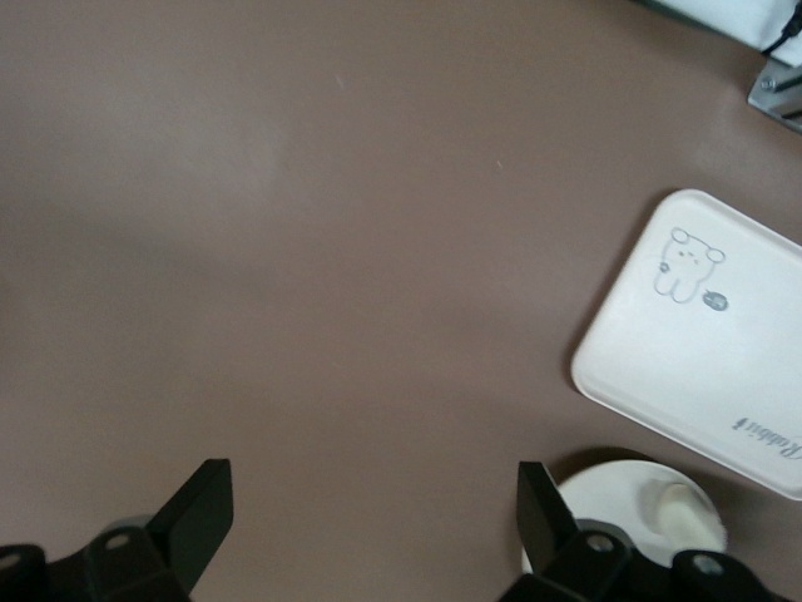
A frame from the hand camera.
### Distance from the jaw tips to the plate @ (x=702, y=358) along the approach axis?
About 31.2 cm

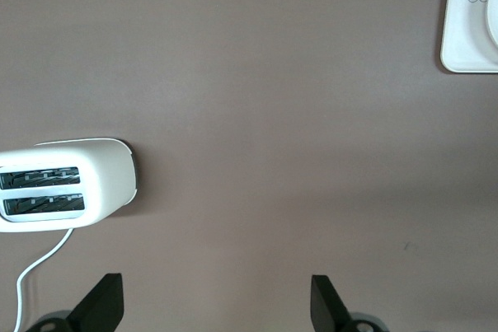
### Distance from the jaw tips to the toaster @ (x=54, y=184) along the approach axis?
About 32.9 cm

